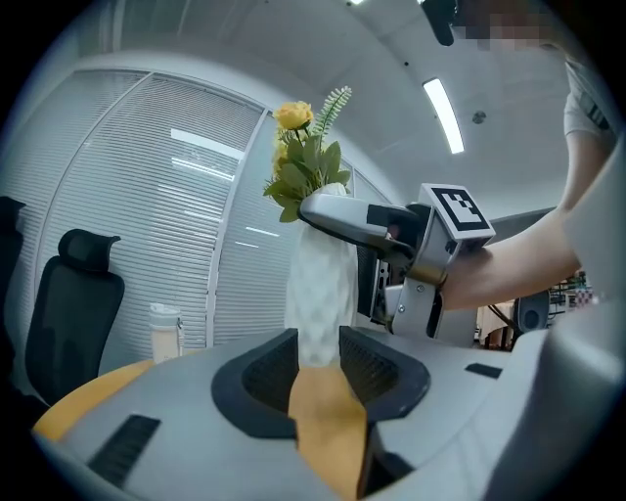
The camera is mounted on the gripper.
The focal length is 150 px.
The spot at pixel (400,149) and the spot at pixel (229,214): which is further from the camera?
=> The spot at pixel (400,149)
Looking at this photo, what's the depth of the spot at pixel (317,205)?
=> 11.7 centimeters
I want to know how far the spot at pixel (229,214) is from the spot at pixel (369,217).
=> 79.7 centimeters
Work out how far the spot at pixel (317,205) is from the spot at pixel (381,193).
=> 223.5 centimeters
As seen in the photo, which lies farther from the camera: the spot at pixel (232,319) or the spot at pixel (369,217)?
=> The spot at pixel (232,319)
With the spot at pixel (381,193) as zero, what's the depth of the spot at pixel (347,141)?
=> -31.1 centimeters
